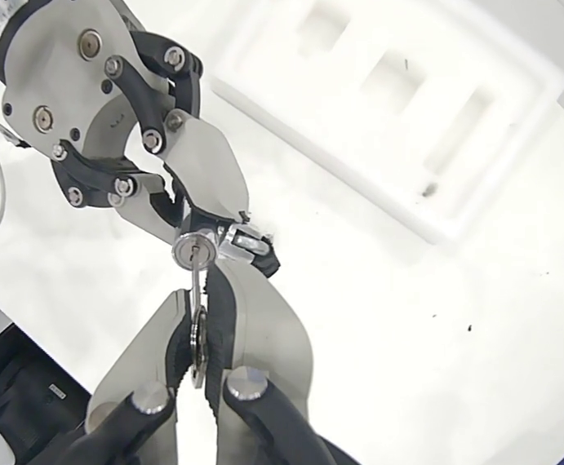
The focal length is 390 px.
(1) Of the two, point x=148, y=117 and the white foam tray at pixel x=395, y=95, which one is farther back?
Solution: The white foam tray at pixel x=395, y=95
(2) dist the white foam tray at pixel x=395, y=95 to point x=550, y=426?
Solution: About 420 millimeters
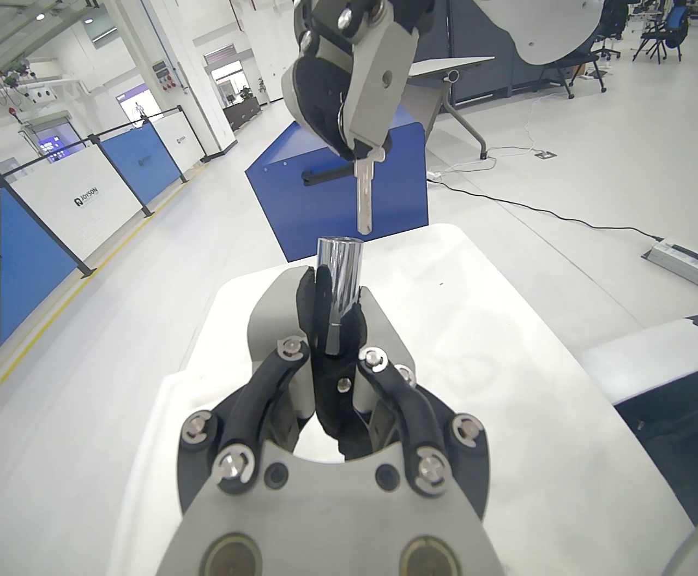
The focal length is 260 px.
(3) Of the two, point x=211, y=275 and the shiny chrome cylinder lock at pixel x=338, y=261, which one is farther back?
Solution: Point x=211, y=275
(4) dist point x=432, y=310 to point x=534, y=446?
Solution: About 222 millimeters
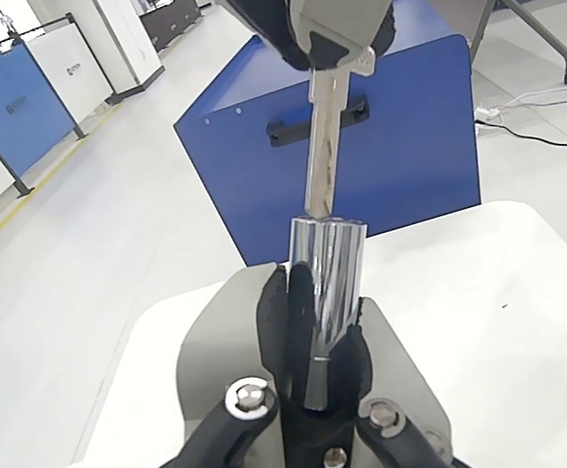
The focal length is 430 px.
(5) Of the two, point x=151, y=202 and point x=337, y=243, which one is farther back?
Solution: Point x=151, y=202
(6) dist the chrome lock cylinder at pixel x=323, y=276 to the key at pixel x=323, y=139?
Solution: About 36 millimeters
